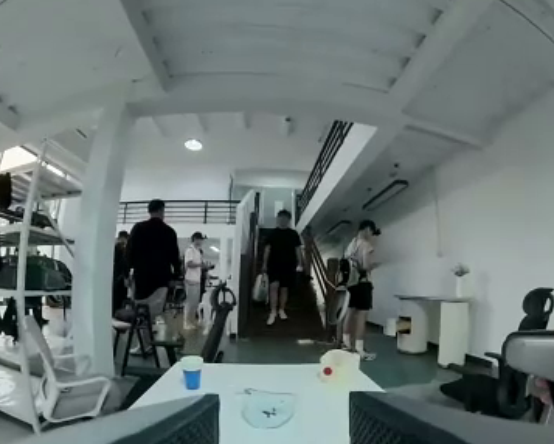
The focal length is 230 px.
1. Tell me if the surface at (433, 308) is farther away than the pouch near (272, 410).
Yes.
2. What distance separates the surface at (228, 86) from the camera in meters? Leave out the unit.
1.89
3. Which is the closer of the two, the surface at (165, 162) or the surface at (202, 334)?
surface at (202, 334)
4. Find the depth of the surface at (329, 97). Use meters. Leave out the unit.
1.92
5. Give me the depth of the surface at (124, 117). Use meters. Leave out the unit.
1.82
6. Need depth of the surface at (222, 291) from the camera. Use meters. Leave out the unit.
1.32
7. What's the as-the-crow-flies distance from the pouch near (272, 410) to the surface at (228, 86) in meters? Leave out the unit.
2.19
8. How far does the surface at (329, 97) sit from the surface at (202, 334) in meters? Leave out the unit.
3.54
